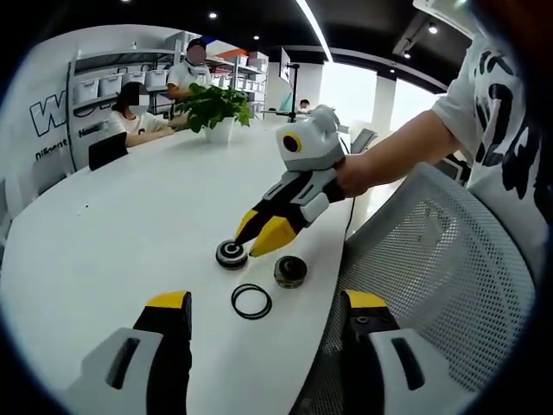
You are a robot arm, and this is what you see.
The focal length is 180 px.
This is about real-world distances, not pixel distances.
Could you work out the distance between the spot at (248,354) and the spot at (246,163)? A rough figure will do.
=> 529 mm.
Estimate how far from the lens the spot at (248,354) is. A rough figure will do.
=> 142 mm.
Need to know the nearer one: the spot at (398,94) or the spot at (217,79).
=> The spot at (217,79).
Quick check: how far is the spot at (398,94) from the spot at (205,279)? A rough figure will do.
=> 5787 mm.
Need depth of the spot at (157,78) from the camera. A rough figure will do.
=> 1443 mm.
